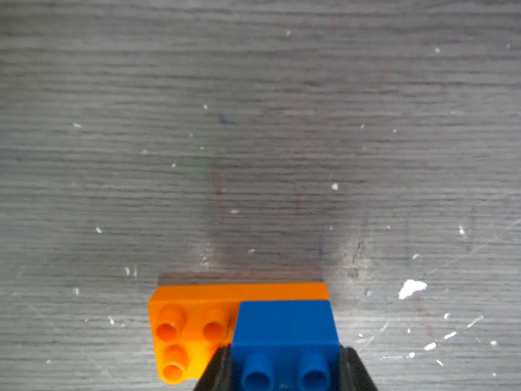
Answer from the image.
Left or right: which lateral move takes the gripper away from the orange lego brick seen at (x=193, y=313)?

right

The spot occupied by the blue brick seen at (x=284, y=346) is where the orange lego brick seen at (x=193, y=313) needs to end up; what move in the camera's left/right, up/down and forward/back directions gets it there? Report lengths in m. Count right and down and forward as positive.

0.032, 0.003, -0.017

